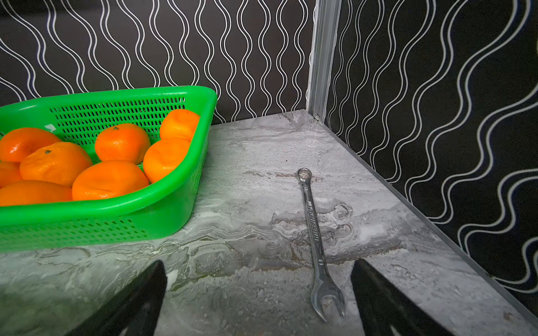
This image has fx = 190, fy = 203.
- With 20cm more along my pointing direction, would I still be short of the steel wrench at pixel <314, 232>?
- Nope.
- Determine the left-right offset of the steel wrench at pixel <314, 232> from the fingertips.
- Right by 6.3cm.
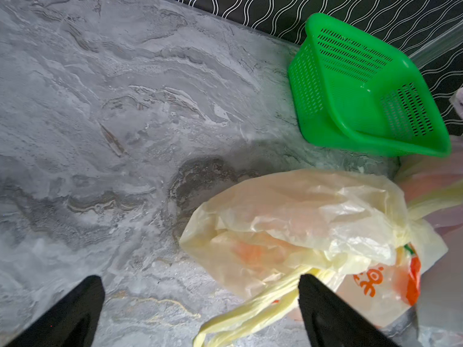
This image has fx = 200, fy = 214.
- With 2.7cm more along my pointing direction, would I still be short of the knot at pixel <403, 233>?
- Yep.
- Determine the left-right offset of the knot at pixel <403, 233> from the fingertips.
- Right by 16.4cm.
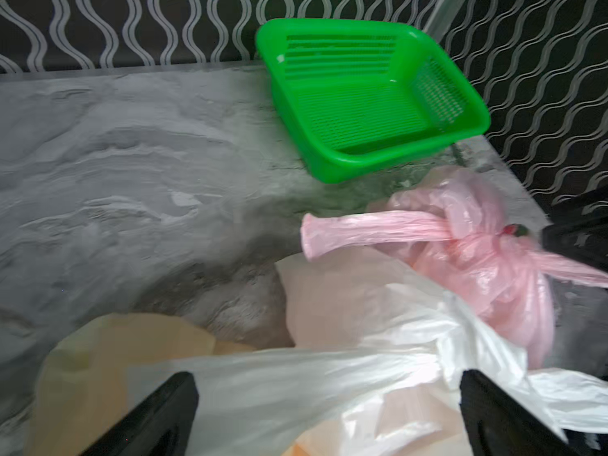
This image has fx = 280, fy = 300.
- With 39cm more along my pointing direction, would I still be short of the knot at pixel <470, 232>?
- Nope.
- Determine the left-right offset of the knot at pixel <470, 232> from the fingertips.
- Right by 12.6cm.
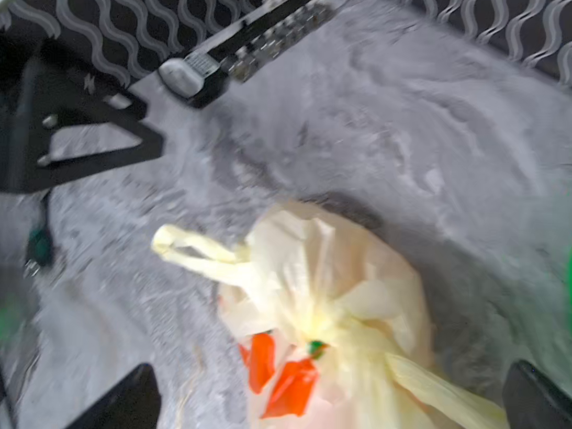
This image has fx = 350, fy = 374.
- With 4.3cm more along my pointing direction, would I still be short of the knot at pixel <326, 328>?
- Yep.
- Determine the left-right offset of the knot at pixel <326, 328> from the fingertips.
- Left by 0.7cm.
